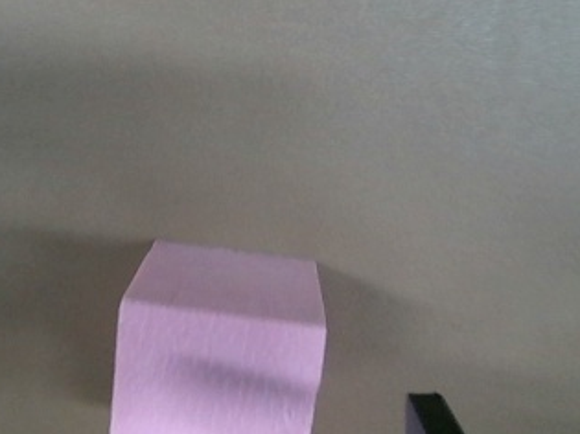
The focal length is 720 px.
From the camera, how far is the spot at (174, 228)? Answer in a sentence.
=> It's about 0.258 meters away.
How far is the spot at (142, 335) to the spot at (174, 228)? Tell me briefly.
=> Close to 0.067 meters.
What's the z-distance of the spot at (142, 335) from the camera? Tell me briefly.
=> Roughly 0.197 meters from the viewpoint.
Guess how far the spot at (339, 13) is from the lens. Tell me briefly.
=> Maybe 0.239 meters.
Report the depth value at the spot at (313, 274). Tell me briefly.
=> Looks like 0.248 meters.
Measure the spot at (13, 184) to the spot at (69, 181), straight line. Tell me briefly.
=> Close to 0.021 meters.
